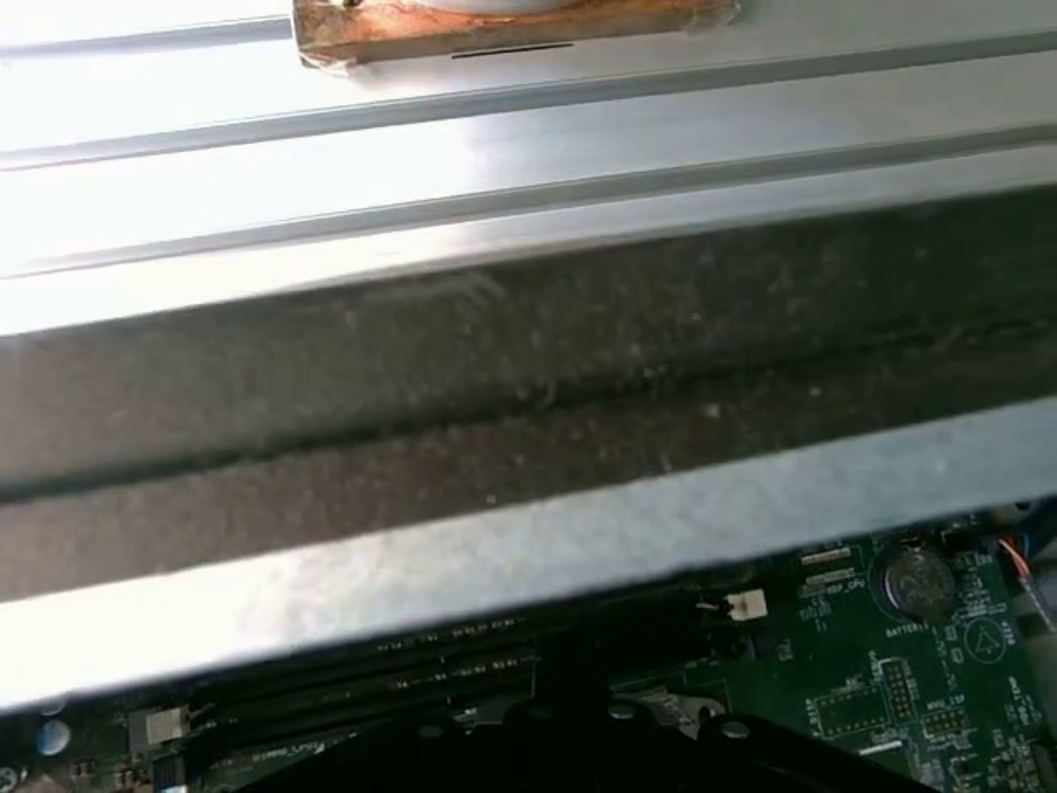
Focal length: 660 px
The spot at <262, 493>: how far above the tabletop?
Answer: 17.1 cm
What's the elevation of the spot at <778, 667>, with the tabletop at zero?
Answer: 2.2 cm
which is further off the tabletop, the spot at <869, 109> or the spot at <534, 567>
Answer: the spot at <534, 567>
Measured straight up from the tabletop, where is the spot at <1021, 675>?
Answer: 2.1 cm
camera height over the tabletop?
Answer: 20.6 cm
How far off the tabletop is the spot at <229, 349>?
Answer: 17.3 cm
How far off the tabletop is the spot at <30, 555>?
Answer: 17.1 cm
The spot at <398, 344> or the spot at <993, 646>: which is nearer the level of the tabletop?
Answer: the spot at <993, 646>
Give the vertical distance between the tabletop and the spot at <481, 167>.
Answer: 0.0 cm
